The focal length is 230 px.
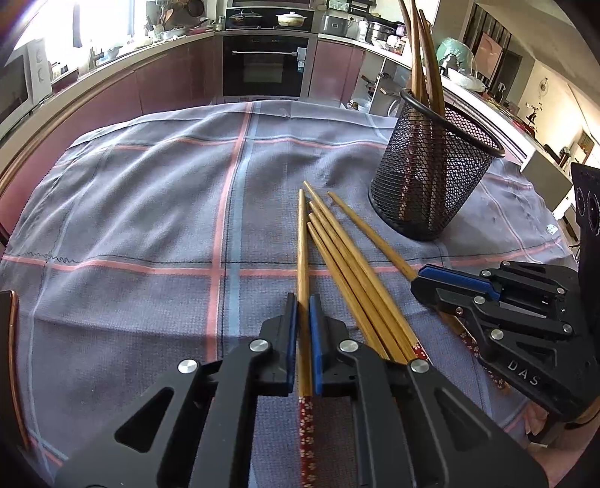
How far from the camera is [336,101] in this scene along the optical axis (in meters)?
1.998

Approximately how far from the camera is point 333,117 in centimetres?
27.4

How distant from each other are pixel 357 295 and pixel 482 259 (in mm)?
143

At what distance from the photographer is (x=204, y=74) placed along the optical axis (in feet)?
4.547

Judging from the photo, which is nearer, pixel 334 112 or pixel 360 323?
pixel 360 323

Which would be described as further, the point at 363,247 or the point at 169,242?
the point at 363,247

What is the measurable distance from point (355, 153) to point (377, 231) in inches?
3.87

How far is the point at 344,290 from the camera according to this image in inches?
5.24

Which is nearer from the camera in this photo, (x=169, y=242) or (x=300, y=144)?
(x=169, y=242)

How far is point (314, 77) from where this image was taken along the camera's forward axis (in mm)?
1769

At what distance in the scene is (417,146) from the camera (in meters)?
0.128

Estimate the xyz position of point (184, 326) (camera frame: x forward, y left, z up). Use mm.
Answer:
(107, 63, -45)

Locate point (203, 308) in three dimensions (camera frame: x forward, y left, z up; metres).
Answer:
(0.116, 0.054, -0.036)

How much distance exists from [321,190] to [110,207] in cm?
18.3

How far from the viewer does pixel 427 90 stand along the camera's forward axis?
13.7 centimetres

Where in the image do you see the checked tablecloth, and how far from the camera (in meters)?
(150,210), 0.147 meters

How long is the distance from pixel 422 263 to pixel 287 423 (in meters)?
0.140

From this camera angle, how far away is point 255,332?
114 mm
